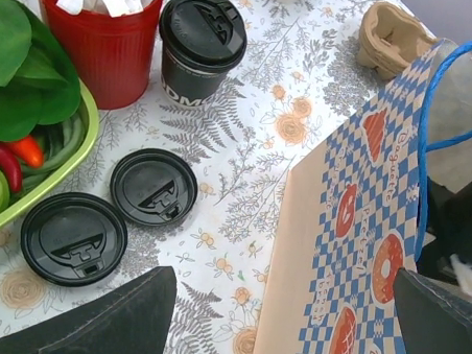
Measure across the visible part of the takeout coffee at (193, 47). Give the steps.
Real size ≈ 8.3 cm
Edges: (163, 49), (245, 45)
Size in the image = √((245 - 163)² + (49 - 45)²) = 82 px
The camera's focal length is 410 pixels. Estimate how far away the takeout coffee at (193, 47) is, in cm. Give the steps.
Depth = focal length · real size / size in the image = 410 · 8.3 / 82 = 41.5 cm
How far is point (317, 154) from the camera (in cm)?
45.7
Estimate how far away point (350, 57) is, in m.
0.64
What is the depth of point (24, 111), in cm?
36.4
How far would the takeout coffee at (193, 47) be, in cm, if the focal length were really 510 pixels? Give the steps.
Depth = focal length · real size / size in the image = 510 · 8.3 / 82 = 51.6 cm
